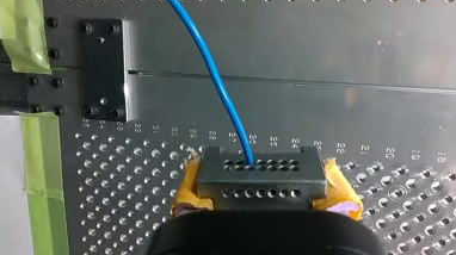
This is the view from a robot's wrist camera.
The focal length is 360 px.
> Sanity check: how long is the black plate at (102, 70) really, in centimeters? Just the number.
9.8
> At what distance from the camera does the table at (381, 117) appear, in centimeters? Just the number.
30.1
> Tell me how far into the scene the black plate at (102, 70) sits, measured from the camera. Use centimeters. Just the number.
35.5
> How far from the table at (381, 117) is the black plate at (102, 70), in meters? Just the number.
0.266
